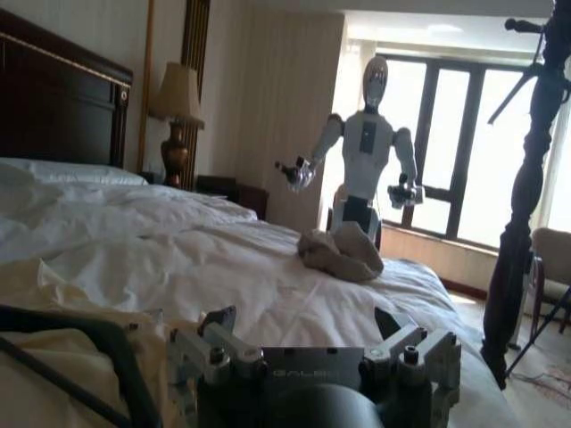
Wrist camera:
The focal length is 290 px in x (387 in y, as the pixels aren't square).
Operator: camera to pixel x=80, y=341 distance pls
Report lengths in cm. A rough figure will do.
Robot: 44 cm.
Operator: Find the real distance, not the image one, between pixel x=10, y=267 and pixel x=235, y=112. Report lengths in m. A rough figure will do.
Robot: 3.26 m.
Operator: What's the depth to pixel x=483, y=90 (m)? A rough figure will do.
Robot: 3.98 m.
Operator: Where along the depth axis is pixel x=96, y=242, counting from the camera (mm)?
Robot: 815 mm.
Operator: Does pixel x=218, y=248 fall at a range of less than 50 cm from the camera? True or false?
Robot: False.
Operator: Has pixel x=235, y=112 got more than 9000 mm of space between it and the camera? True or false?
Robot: False.
